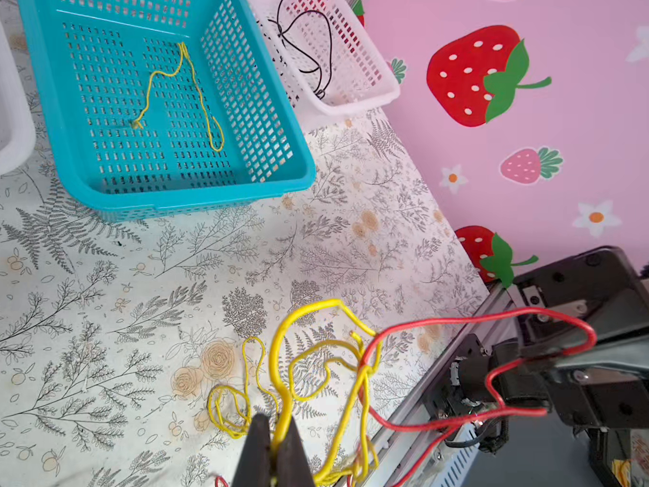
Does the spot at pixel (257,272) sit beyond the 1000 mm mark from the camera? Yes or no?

no

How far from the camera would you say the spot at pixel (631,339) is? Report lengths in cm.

The depth of the spot at pixel (631,339) is 20.3 cm.

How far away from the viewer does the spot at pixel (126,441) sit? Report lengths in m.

From the lens, the spot at pixel (126,441) is about 0.262 m away.

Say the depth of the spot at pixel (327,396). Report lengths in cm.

Along the camera's viewing axis, the spot at pixel (327,396) is 40.9 cm out.

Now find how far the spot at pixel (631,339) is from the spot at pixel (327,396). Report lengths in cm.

The vector from the spot at pixel (327,396) to the spot at pixel (631,339) has a length of 29.4 cm.

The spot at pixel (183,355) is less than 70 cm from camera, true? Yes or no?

yes

